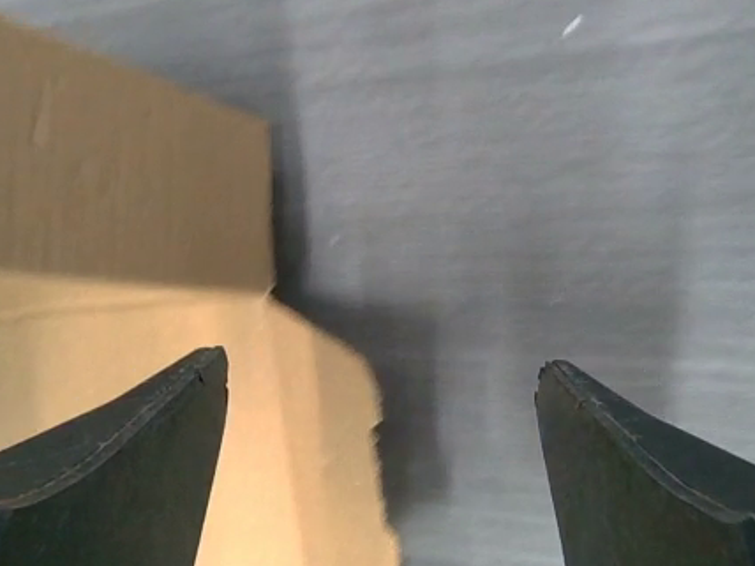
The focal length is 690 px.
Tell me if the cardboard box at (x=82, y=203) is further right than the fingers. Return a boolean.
False
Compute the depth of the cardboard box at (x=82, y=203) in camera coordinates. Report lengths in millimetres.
About 148 mm.
